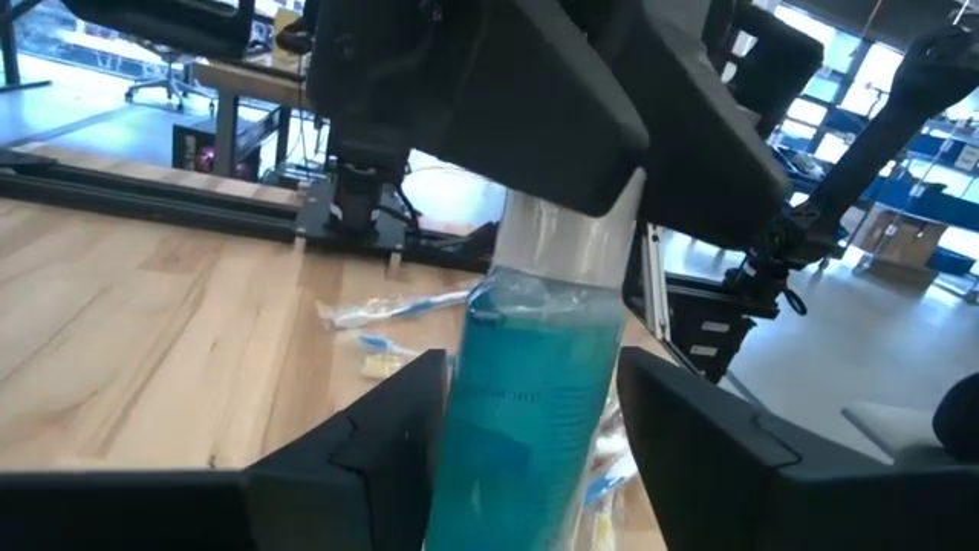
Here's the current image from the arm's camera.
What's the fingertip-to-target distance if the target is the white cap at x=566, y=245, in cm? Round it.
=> Roughly 4 cm.
